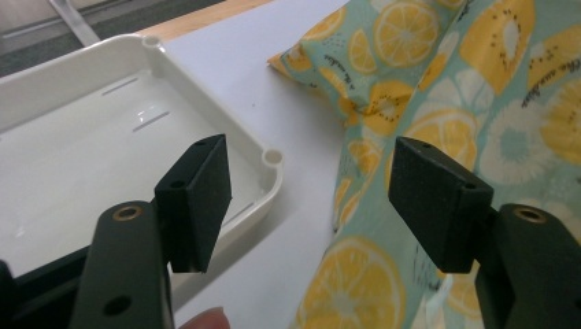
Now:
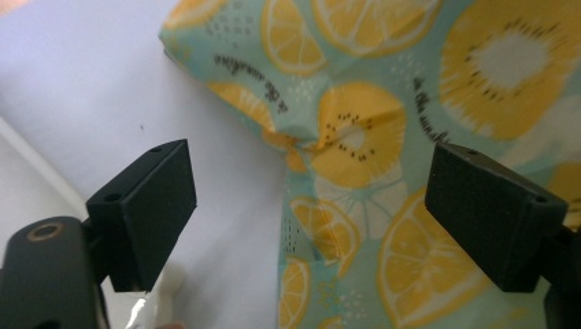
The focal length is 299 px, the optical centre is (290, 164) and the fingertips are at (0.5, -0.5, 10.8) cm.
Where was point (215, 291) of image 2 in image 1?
[296, 193]
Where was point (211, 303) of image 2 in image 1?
[293, 200]
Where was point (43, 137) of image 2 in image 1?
[203, 102]
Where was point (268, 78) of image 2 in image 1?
[347, 71]
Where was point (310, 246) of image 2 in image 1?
[355, 168]
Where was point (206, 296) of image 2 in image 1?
[291, 195]
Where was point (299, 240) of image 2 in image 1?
[350, 166]
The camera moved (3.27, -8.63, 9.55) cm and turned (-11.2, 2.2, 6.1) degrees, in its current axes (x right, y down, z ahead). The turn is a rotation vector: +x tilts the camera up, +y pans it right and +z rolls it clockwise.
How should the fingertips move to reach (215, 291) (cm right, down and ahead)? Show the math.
In image 1: (296, 193)
Lens distortion: small
Without the rotation = (296, 193) rotated by (11.2, -2.2, -6.1) degrees = (284, 134)
Parallax in y = 134 − 291 = -157 px
Pixels from centre = 134 − 164 = -30 px
Depth = (focal length × move down − pixels from centre × move ahead) / parallax = (299 × (-8.63) − (-30) × 9.55) / (-157) = (-2580.37 − (-286.5)) / (-157) = -2293.87 / (-157) = 14.6 cm
Right of the camera = (x − centre x) × depth / focal length = (215 − 290) × 14.6 / 299 = -3.7 cm
Down from the camera = (y − centre y) × depth / focal length = (291 − 164) × 14.6 / 299 = 6.2 cm
From the fingertips = (right, down, depth) − fingertips = (-3.7, 6.2, 14.6) − (0.5, -0.5, 10.8) = (-4.2, 6.7, 3.8) cm
Between the fingers? no
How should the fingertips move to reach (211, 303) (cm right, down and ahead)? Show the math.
In image 1: (293, 200)
Lens distortion: small
Without the rotation = (293, 200) rotated by (11.2, -2.2, -6.1) degrees = (282, 142)
Parallax in y = 142 − 303 = -161 px
Pixels from centre = 142 − 164 = -22 px
Depth = (focal length × move down − pixels from centre × move ahead) / parallax = (299 × (-8.63) − (-22) × 9.55) / (-161) = (-2580.37 − (-210.1)) / (-161) = -2370.27 / (-161) = 14.7 cm
Right of the camera = (x − centre x) × depth / focal length = (211 − 290) × 14.7 / 299 = -3.9 cm
Down from the camera = (y − centre y) × depth / focal length = (303 − 164) × 14.7 / 299 = 6.8 cm
From the fingertips = (right, down, depth) − fingertips = (-3.9, 6.8, 14.7) − (0.5, -0.5, 10.8) = (-4.4, 7.3, 3.9) cm
Between the fingers? no
